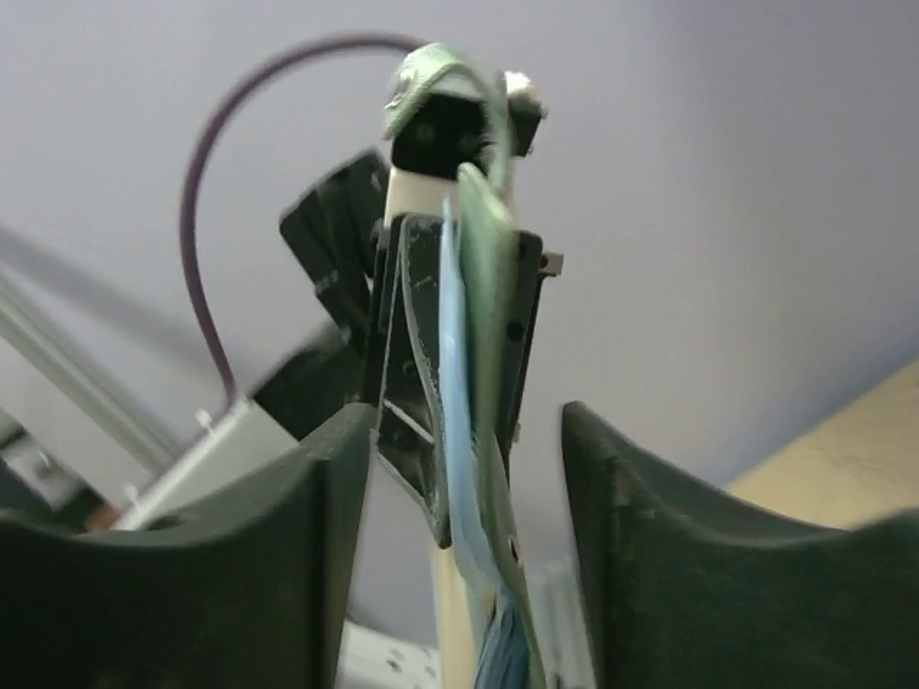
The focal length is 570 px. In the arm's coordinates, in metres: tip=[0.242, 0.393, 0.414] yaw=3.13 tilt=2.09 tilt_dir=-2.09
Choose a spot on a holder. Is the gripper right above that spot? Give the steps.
Holder: at (481, 431)
Spot straight below the gripper: (469, 417)
Error right in the picture ≈ 0.001 m
Error up in the picture ≈ -0.005 m
Picture right, in the arm's axes = (cos(yaw), sin(yaw)) = (cos(3.13), sin(3.13)) = (-1.000, 0.012)
Picture up, in the arm's axes = (-sin(yaw), cos(yaw)) = (-0.012, -1.000)
Move = error right * picture right + error up * picture up = 0.001 * (-1.000, 0.012) + (-0.005) * (-0.012, -1.000) = (-0.001, 0.005) m
New position = tip + move = (0.242, 0.393) + (-0.001, 0.005) = (0.241, 0.398) m
Distance to move = sqrt((-0.001)^2 + 0.005^2) = 0.005 m
Lined up (within 0.02 m)? 0.005 < 0.02, so yes
